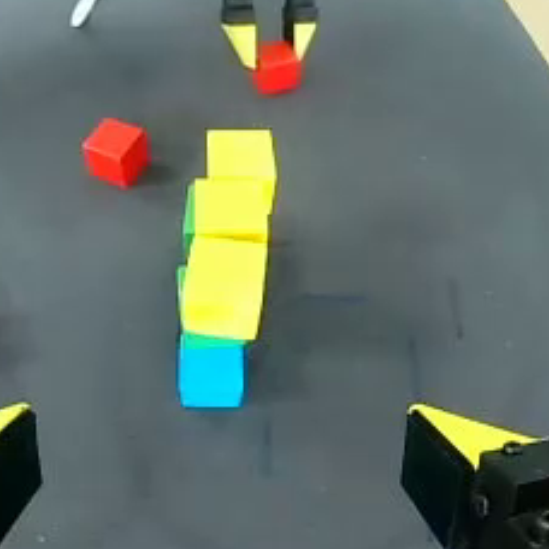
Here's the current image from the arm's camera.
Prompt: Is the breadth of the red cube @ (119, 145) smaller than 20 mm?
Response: No.

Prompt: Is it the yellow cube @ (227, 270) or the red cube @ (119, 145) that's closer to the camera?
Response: The yellow cube.

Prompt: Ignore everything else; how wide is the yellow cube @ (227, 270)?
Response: 28 mm.

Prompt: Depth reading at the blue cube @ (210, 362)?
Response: 235 mm.

